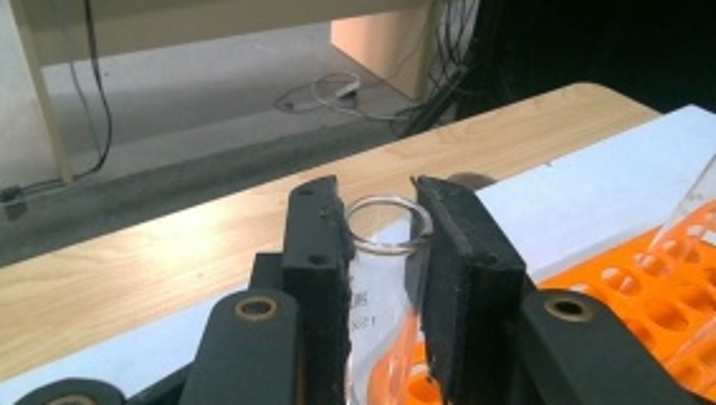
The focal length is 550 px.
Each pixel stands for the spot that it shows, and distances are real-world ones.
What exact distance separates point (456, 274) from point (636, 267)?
0.710ft

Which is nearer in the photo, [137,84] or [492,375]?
[492,375]

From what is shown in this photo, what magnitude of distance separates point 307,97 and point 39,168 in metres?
0.883

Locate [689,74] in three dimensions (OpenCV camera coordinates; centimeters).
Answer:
(65.0, -25.1, 112.9)

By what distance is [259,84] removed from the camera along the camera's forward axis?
6.468 feet

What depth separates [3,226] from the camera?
4.221 ft

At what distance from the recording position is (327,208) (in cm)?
9.7

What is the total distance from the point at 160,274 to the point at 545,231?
242mm

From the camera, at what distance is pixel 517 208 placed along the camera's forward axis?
37.4 cm

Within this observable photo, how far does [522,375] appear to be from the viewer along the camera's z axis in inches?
3.04

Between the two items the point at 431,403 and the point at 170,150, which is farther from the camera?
the point at 170,150

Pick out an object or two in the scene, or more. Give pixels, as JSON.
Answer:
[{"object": "clear glass test tube", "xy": [380, 332]}]

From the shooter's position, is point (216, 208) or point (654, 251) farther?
point (216, 208)

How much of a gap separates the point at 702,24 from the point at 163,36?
3.887 feet

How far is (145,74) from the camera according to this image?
6.517 ft

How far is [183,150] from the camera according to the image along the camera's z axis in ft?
5.255

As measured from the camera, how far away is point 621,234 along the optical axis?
36.4 cm

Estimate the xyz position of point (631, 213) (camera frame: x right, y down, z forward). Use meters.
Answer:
(0.183, 0.008, 0.381)
